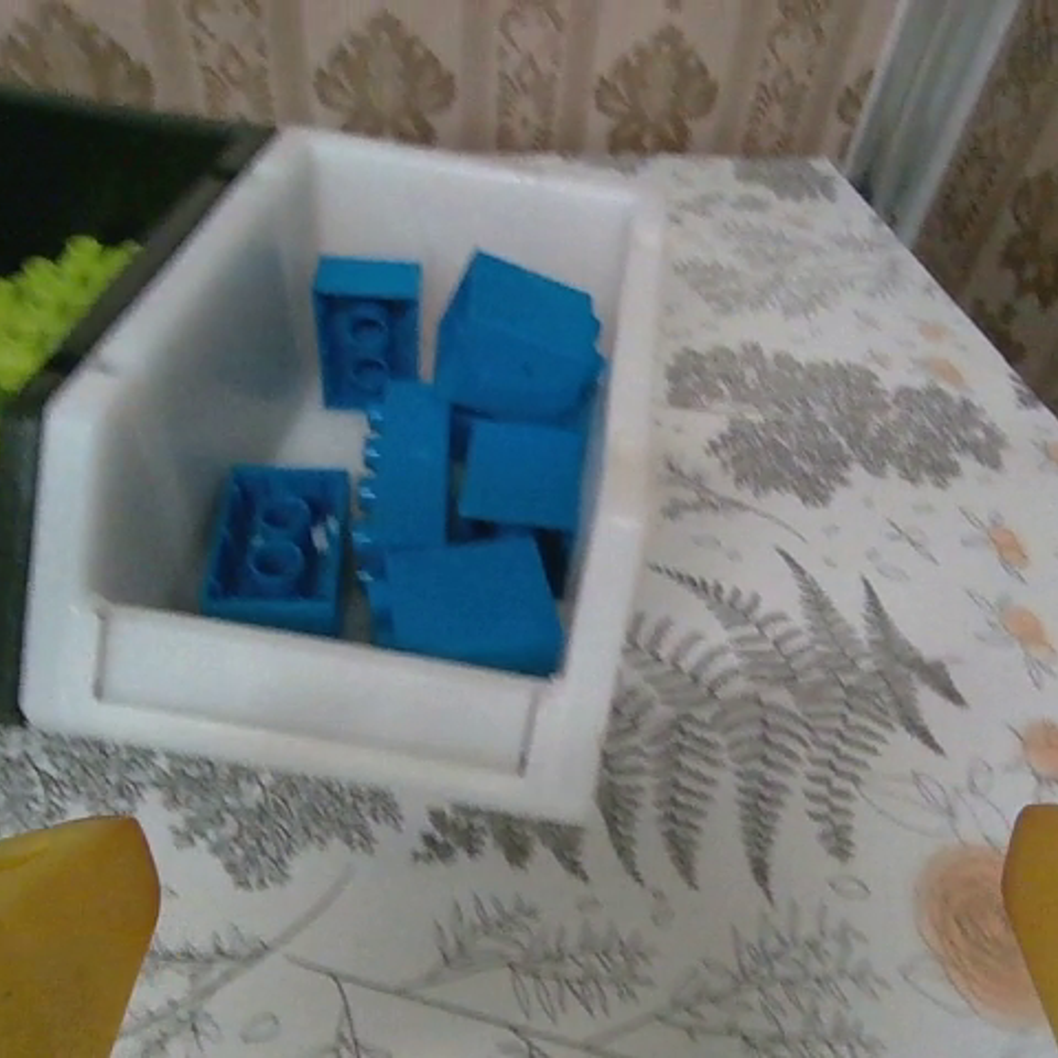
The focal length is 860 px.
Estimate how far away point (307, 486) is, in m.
0.24
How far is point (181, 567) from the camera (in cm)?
21.3
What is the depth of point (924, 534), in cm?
28.8
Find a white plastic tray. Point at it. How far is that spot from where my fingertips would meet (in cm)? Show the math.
Where the fingertips would meet: at (581, 856), depth ~ 9.3 cm
White plastic tray: at (199, 386), depth ~ 20.8 cm
Forward = object depth - fingertip depth = 20.8 - 9.3 = 11.5 cm
Right of the fingertips ~ -9.1 cm
Down from the fingertips ~ -7.0 cm
Total distance = sqrt(forward**2 + right**2 + down**2) = sqrt(11.5**2 + (-9.1)**2 + (-7.0)**2) = 16.2 cm
